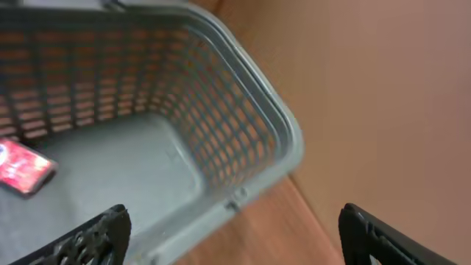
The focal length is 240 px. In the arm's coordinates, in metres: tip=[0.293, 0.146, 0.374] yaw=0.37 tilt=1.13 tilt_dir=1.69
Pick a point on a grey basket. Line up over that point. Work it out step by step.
Grey basket: pixel (243, 96)
Where the gripper would land: (162, 253)
Error right in the image ~ 0.082 m
Error up in the image ~ 0.213 m
Image right, in the arm's axes = (cos(yaw), sin(yaw)) = (cos(0.37), sin(0.37)) = (0.932, 0.362)
Image up, in the arm's axes = (-sin(yaw), cos(yaw)) = (-0.362, 0.932)
Move = error right * image right + error up * image up = 0.082 * (0.932, 0.362) + 0.213 * (-0.362, 0.932) = (-0.001, 0.228) m
Goal = tip + move = (0.293, 0.146) + (-0.001, 0.228) = (0.292, 0.374) m
Length of the move = sqrt((-0.001)**2 + 0.228**2) = 0.228 m
Lined up before the move (within 0.02 m)? 0.228 >= 0.02, so no
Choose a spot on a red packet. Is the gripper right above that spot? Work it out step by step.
Red packet: pixel (22, 168)
Where the gripper would land: (162, 253)
Error right in the image ~ -0.173 m
Error up in the image ~ 0.128 m
Image right, in the arm's axes = (cos(yaw), sin(yaw)) = (cos(0.37), sin(0.37)) = (0.932, 0.362)
Image up, in the arm's axes = (-sin(yaw), cos(yaw)) = (-0.362, 0.932)
Move = error right * image right + error up * image up = -0.173 * (0.932, 0.362) + 0.128 * (-0.362, 0.932) = (-0.208, 0.057) m
Goal = tip + move = (0.293, 0.146) + (-0.208, 0.057) = (0.085, 0.203) m
Length of the move = sqrt((-0.208)**2 + 0.057**2) = 0.216 m
Lined up (within 0.02 m)? 0.216 >= 0.02, so no
